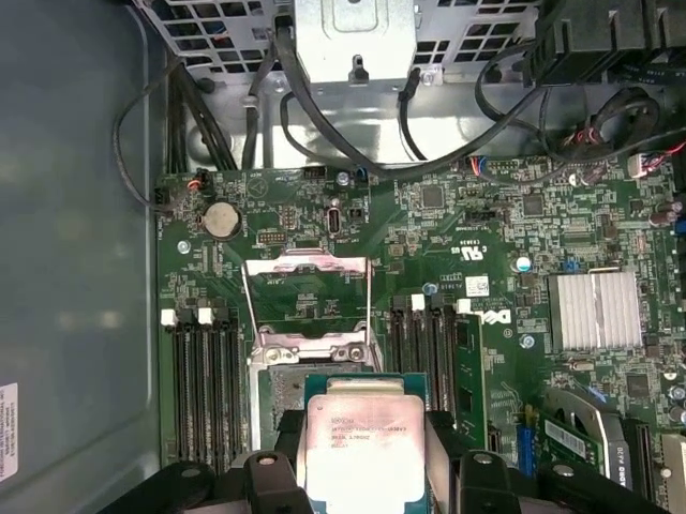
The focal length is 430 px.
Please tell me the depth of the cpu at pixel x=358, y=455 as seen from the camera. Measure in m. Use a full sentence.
The cpu at pixel x=358, y=455 appears at a camera distance of 0.153 m.
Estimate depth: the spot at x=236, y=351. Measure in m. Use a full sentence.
The distance from the camera to the spot at x=236, y=351 is 0.241 m.
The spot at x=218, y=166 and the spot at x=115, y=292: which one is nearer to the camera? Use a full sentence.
In the comparison between the spot at x=218, y=166 and the spot at x=115, y=292, the closer to the camera is the spot at x=115, y=292.
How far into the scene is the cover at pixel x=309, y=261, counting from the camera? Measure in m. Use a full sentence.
Looking through the camera, the cover at pixel x=309, y=261 is about 0.245 m away.
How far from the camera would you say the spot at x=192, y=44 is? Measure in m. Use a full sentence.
The camera's distance to the spot at x=192, y=44 comes out to 0.228 m.
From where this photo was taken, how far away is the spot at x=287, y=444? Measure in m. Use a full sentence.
Looking through the camera, the spot at x=287, y=444 is about 0.127 m away.
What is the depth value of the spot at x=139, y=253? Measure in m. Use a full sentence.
The depth of the spot at x=139, y=253 is 0.234 m.
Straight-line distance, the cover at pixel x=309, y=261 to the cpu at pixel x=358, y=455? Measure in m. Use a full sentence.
Measured point to point, the cover at pixel x=309, y=261 and the cpu at pixel x=358, y=455 are 0.118 m apart.
